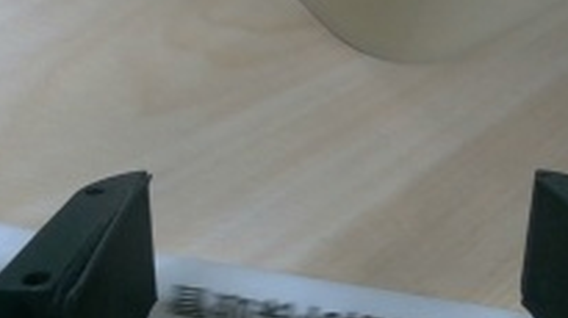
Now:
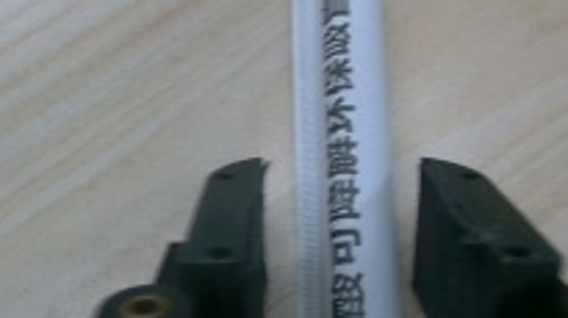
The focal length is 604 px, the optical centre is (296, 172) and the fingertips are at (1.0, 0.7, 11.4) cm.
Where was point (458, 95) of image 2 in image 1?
[50, 171]
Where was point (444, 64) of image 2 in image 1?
[46, 143]
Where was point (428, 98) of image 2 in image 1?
[18, 173]
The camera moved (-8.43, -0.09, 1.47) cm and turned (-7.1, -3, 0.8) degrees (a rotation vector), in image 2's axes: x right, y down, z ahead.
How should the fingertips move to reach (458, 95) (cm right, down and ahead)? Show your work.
In image 1: (50, 171)
Lens distortion: small
Corrected for the turn = (50, 171) rotated by (7.1, 3, -0.8) degrees = (84, 100)
Parallax in x = 84 − 458 = -374 px
Pixels from centre = 84 − 296 = -212 px
Depth = (focal length × move right − pixels from centre × move ahead) / parallax = (604 × (-8.43) − (-212) × 1.47) / (-374) = (-5091.72 − (-311.64)) / (-374) = -4780.08 / (-374) = 12.8 cm
Right of the camera = (x − centre x) × depth / focal length = (458 − 296) × 12.8 / 604 = 3.4 cm
Down from the camera = (y − centre y) × depth / focal length = (95 − 172) × 12.8 / 604 = -1.6 cm
From the fingertips = (right, down, depth) − fingertips = (3.4, -1.6, 12.8) − (1.0, 0.7, 11.4) = (2.4, -2.3, 1.4) cm
Is that point where the fingertips would close? no
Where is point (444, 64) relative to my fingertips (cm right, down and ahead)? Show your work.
In image 1: (46, 143)
Lens distortion: small
Corrected for the turn = (46, 143) rotated by (7.1, 3, -0.8) degrees = (78, 72)
Parallax in x = 78 − 444 = -366 px
Pixels from centre = 78 − 296 = -218 px
Depth = (focal length × move right − pixels from centre × move ahead) / parallax = (604 × (-8.43) − (-218) × 1.47) / (-366) = (-5091.72 − (-320.46)) / (-366) = -4771.26 / (-366) = 13.0 cm
Right of the camera = (x − centre x) × depth / focal length = (444 − 296) × 13.0 / 604 = 3.2 cm
Down from the camera = (y − centre y) × depth / focal length = (64 − 172) × 13.0 / 604 = -2.3 cm
From the fingertips = (right, down, depth) − fingertips = (3.2, -2.3, 13.0) − (1.0, 0.7, 11.4) = (2.2, -3.0, 1.6) cm
Is that point where the fingertips would close? no
